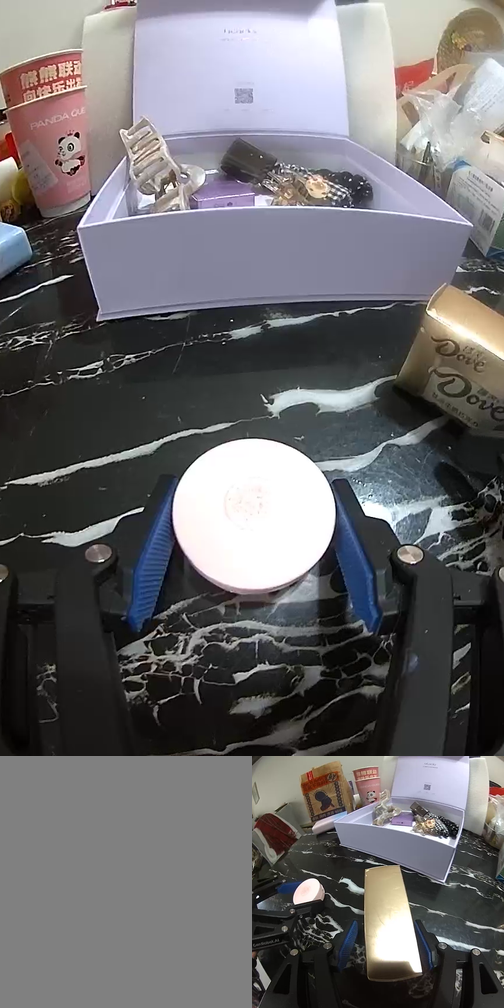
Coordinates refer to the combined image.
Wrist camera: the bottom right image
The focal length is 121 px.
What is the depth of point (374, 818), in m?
0.289
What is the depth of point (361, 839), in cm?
19.6
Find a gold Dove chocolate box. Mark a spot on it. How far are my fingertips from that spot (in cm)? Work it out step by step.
Where the fingertips would meet: pixel (386, 923), depth ≈ 12.9 cm
Gold Dove chocolate box: pixel (389, 918), depth ≈ 10.2 cm
Ahead = object depth − fingertip depth = 10.2 − 12.9 = -2.7 cm
Right of the fingertips ≈ 0.3 cm
Down from the fingertips ≈ -1.2 cm
Total distance = √(ahead² + right² + down²) = √((-2.7)² + 0.3² + (-1.2)²) = 3.0 cm
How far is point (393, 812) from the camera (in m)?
0.264
